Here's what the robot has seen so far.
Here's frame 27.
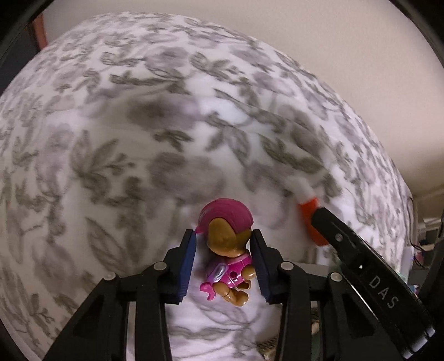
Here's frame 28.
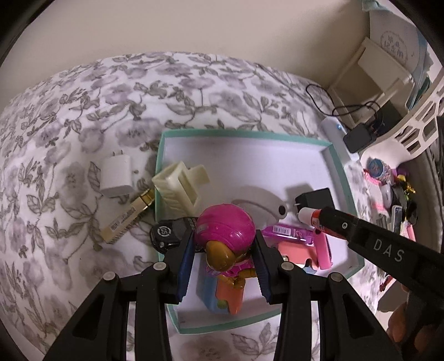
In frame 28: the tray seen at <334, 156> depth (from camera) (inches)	10.3
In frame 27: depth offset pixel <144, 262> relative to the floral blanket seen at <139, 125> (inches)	-1.0
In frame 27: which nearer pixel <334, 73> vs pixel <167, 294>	pixel <167, 294>
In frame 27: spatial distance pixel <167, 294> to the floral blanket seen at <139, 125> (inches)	5.7
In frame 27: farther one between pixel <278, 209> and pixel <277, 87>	pixel <277, 87>
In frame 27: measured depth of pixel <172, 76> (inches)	6.6
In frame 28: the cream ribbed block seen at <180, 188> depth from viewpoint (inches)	6.4
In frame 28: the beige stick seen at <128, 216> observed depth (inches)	6.4
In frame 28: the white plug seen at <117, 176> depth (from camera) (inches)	6.6
